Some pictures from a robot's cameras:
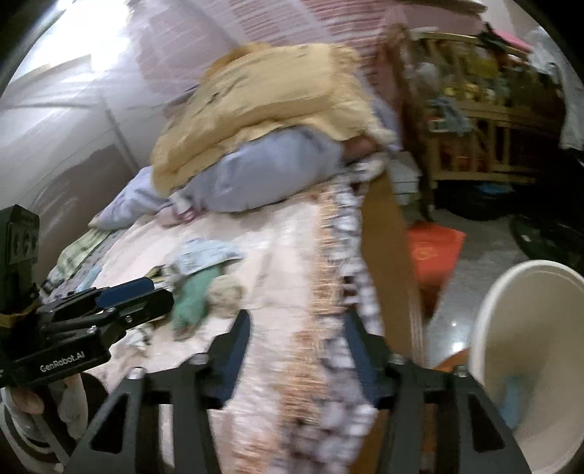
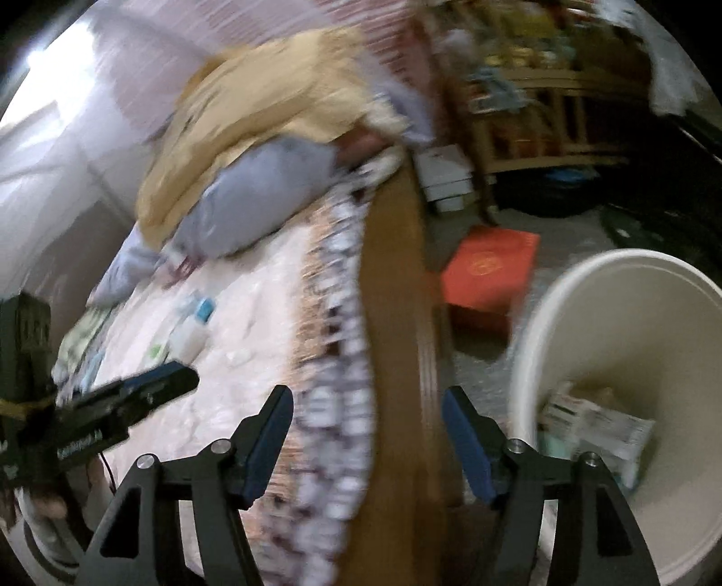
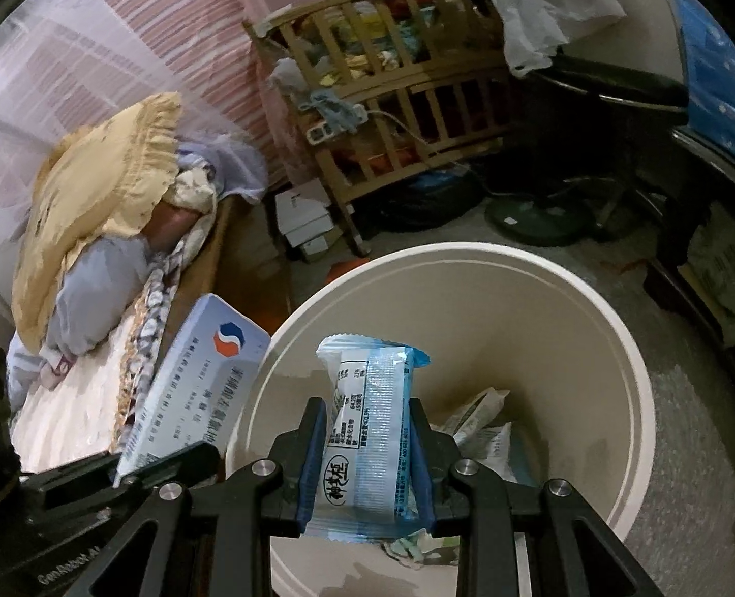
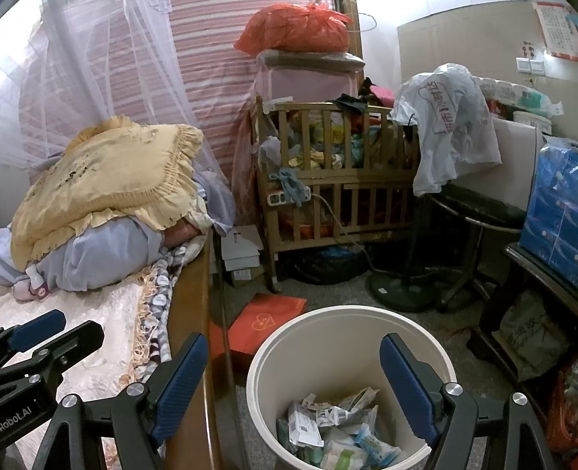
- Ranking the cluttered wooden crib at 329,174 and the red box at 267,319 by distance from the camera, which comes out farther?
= cluttered wooden crib
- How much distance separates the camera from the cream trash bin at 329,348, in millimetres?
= 391
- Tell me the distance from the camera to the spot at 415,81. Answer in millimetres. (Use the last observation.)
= 721
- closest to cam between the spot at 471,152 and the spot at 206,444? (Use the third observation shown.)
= spot at 206,444
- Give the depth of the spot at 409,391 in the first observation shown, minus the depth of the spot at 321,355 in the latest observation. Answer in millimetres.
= -335
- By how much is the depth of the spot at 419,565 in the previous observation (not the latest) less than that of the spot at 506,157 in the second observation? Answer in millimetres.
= 491
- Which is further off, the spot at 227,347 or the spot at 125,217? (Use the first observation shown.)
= spot at 125,217
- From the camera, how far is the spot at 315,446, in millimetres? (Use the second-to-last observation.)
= 88
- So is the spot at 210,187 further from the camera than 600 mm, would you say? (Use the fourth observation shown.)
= yes
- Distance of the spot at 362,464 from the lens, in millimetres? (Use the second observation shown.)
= 150
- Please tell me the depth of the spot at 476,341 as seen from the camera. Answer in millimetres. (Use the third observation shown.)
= 288
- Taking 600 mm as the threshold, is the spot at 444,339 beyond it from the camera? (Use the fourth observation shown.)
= yes
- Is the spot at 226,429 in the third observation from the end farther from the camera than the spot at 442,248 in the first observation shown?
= no
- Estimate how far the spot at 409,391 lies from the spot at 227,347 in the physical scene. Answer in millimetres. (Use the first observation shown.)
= 73
